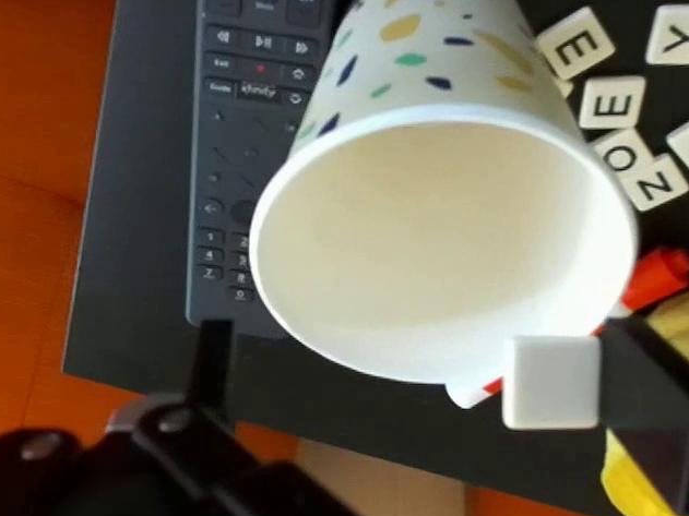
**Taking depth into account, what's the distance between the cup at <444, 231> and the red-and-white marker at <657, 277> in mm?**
123

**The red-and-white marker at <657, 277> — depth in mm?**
325

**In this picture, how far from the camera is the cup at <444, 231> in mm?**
245

